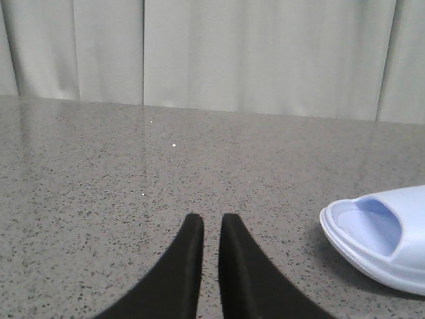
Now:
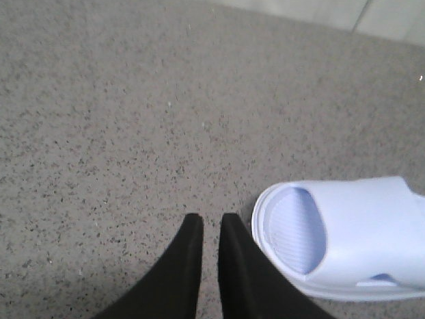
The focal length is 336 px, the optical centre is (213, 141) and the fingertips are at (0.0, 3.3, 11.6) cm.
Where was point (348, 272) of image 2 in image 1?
out of view
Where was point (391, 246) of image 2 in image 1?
out of view
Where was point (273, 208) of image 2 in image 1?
[339, 215]
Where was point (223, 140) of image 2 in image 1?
[277, 187]
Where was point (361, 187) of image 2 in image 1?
out of view
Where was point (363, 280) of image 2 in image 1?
out of view
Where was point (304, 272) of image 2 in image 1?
[385, 254]
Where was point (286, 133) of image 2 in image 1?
[336, 181]
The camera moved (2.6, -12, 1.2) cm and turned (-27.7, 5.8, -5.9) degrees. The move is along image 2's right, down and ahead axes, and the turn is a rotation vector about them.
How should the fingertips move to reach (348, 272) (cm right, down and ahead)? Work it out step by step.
Match in image 1: out of view, so can't triangulate
Estimated depth ≈ 23.3 cm
Right of the camera ≈ 9.2 cm
Down from the camera ≈ 8.9 cm
Offset = (right, down, depth) - fingertips = (9.2, 8.9, 23.3) - (0.0, 3.3, 11.6) = (9.2, 5.6, 11.7) cm
Between the fingers? no
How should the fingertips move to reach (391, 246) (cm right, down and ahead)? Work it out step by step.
Match in image 1: out of view, so can't triangulate
Estimated depth ≈ 23.5 cm
Right of the camera ≈ 12.3 cm
Down from the camera ≈ 7.2 cm
Offset = (right, down, depth) - fingertips = (12.3, 7.2, 23.5) - (0.0, 3.3, 11.6) = (12.3, 3.9, 11.9) cm
Between the fingers? no
